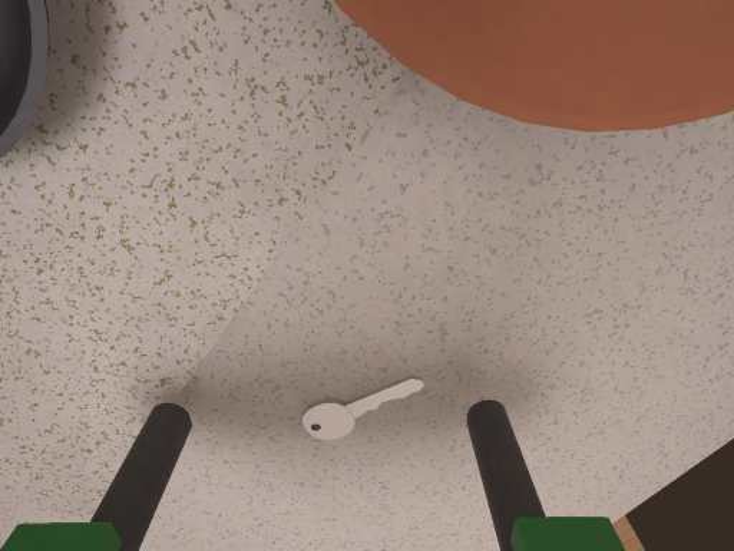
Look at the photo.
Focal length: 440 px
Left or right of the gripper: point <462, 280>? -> right
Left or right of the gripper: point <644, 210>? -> right
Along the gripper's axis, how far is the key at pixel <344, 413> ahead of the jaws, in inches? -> 0.4 in
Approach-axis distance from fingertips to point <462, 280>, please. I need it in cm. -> 1.3 cm
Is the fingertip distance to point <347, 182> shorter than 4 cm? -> no
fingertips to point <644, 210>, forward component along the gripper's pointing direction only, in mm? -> 15 mm
